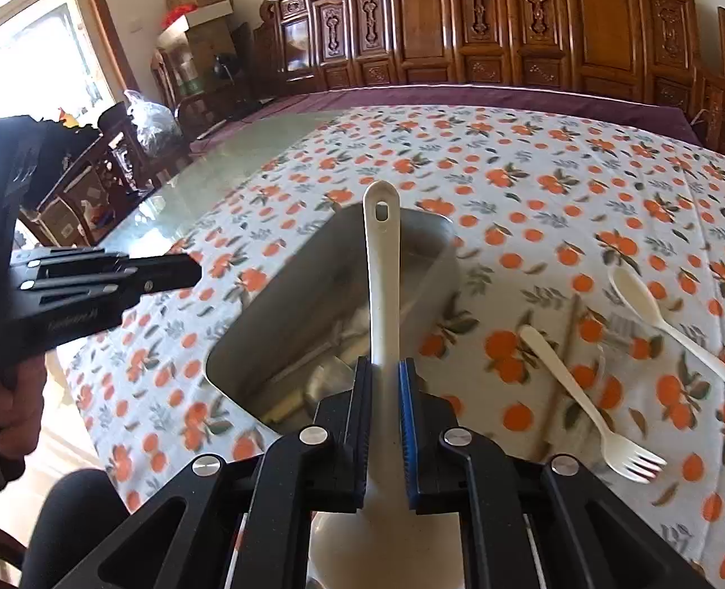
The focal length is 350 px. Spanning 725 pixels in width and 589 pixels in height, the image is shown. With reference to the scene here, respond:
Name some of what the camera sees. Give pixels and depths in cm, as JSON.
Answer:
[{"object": "white spoon", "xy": [634, 292], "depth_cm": 21.6}, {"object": "white fork", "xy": [588, 400], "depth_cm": 18.5}, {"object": "white ladle", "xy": [380, 265], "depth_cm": 13.7}]

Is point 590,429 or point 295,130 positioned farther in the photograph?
point 295,130

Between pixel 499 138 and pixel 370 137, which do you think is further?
pixel 370 137

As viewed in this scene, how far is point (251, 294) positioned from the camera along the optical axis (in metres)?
0.36

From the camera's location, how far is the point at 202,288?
1.296 feet

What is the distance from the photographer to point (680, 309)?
20.3 cm

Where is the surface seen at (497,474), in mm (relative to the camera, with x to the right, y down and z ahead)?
(29, 40, 64)

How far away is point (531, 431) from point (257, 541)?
0.648ft

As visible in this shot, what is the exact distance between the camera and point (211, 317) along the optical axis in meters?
0.35

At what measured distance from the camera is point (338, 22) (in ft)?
4.04

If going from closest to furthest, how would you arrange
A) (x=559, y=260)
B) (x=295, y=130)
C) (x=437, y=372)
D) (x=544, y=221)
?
1. (x=437, y=372)
2. (x=559, y=260)
3. (x=544, y=221)
4. (x=295, y=130)

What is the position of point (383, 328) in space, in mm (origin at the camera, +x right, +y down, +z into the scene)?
(8, 13, 130)

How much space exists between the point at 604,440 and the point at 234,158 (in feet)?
2.69

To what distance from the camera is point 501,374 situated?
0.744ft

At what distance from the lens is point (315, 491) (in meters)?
0.07

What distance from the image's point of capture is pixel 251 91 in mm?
1706

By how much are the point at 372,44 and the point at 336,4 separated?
0.30m

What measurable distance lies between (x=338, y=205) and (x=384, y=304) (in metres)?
0.33
